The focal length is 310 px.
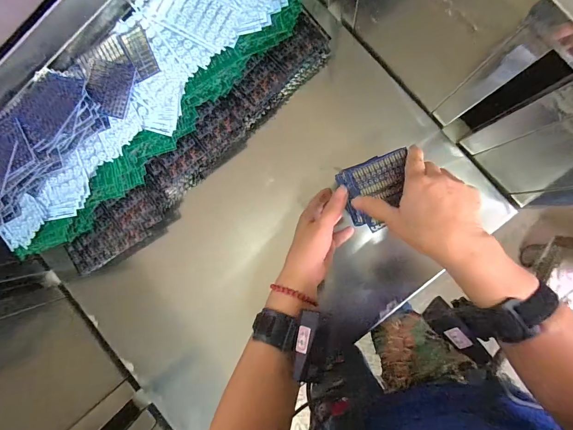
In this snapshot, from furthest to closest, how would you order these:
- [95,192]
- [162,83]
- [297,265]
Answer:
[95,192] → [162,83] → [297,265]

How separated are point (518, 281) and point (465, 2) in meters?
0.267

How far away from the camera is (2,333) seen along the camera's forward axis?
1.606 ft

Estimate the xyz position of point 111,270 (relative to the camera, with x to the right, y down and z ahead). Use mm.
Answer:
(-383, 122, 685)

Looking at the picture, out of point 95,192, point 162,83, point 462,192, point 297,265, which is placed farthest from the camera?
point 95,192

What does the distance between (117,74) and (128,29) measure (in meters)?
0.066

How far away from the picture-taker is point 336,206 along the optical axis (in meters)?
0.370

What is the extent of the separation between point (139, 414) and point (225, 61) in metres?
0.600

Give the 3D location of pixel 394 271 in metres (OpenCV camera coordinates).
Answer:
(0.180, 0.094, 0.522)

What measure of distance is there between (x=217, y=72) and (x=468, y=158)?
16.35 inches

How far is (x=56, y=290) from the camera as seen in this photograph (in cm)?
57.5

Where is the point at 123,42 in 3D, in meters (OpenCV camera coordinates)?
(-0.228, -0.242, 0.438)

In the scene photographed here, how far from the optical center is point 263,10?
424mm

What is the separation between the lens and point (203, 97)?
1.600 feet

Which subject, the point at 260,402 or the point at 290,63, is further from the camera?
the point at 290,63

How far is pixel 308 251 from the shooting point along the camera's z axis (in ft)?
1.205

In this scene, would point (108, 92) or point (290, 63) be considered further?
point (290, 63)

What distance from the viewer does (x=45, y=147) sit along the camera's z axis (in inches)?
16.81

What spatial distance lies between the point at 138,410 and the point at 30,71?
1.853 feet

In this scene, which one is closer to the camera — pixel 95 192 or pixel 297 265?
pixel 297 265

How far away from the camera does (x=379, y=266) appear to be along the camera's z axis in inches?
20.88

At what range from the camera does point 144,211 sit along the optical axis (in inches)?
20.79

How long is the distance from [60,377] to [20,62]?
0.514 m
